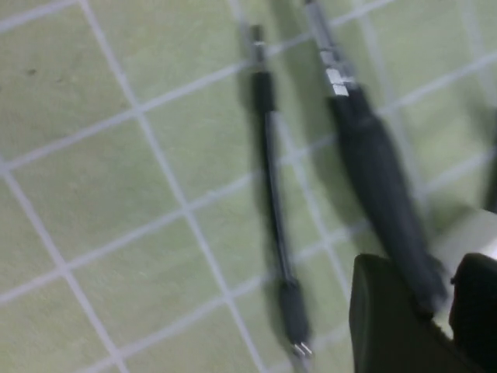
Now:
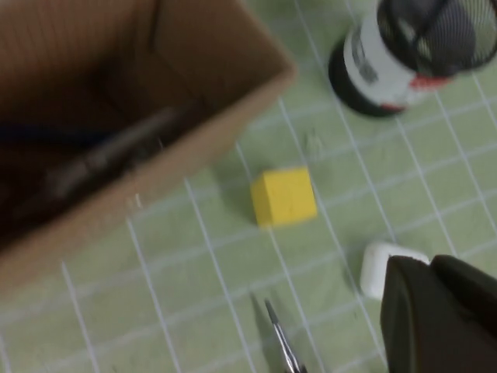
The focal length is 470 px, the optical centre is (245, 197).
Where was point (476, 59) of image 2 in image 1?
out of view
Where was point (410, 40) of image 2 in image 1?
out of view
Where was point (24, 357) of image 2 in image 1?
out of view
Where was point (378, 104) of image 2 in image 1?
out of view
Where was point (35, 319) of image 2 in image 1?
out of view
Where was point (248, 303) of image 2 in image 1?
out of view
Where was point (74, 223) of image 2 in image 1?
out of view
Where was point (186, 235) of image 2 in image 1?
out of view
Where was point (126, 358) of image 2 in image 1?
[13, 57]
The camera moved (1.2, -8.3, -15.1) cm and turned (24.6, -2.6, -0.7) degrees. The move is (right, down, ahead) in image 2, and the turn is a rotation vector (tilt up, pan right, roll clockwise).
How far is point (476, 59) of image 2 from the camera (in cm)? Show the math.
Match in image 1: out of view, so can't triangulate
Depth by eye ≈ 31.1 cm
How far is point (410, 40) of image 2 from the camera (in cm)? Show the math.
Match in image 1: out of view, so can't triangulate
Depth by eye ≈ 31.3 cm
